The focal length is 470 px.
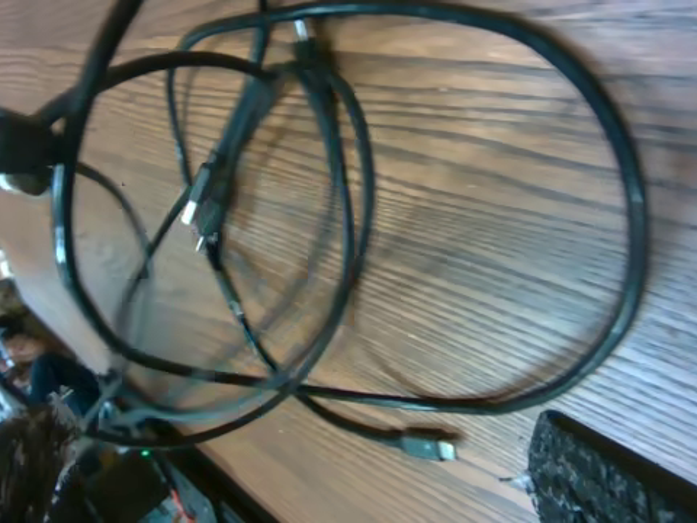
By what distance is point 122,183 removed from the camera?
1.076 feet

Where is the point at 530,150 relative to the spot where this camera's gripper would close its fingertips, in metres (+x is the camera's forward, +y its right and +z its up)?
(0.045, 0.061, 0.066)

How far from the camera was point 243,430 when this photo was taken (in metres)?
0.357

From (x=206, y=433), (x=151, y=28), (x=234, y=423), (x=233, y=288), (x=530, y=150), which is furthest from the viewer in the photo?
(x=206, y=433)

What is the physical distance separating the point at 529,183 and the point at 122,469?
1.487 feet

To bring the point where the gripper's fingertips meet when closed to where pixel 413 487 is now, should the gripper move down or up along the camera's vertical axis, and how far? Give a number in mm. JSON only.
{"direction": "down", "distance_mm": 80}

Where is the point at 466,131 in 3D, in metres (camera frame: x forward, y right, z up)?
(0.149, 0.036, 0.040)

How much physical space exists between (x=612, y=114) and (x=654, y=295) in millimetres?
50

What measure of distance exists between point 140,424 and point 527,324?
1.472ft

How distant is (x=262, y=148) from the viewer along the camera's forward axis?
0.214 meters

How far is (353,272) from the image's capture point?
0.207 metres

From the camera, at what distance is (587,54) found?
0.122m

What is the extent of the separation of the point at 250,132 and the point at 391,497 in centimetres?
20.5

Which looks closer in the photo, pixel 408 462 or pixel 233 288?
pixel 408 462

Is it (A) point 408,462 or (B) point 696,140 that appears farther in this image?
(A) point 408,462

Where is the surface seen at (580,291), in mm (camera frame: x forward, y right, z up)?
(147, 69, -9)

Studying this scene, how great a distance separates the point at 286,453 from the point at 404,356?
0.529 feet

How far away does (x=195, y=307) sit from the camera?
12.94 inches

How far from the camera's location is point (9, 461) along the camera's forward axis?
0.071 m

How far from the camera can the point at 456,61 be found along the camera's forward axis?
14.3 centimetres

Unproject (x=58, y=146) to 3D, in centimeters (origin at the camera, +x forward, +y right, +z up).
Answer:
(9.8, -6.4, 2.5)

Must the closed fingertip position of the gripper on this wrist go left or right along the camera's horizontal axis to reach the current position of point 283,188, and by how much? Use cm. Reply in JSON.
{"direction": "left", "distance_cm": 2.1}

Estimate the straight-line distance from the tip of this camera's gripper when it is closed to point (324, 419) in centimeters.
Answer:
17.9

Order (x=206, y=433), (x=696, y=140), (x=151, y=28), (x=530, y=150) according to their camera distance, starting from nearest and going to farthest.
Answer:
1. (x=696, y=140)
2. (x=530, y=150)
3. (x=151, y=28)
4. (x=206, y=433)

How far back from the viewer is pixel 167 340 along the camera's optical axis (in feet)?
1.281

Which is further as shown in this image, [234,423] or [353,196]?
[234,423]

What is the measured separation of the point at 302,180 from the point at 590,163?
11.2cm
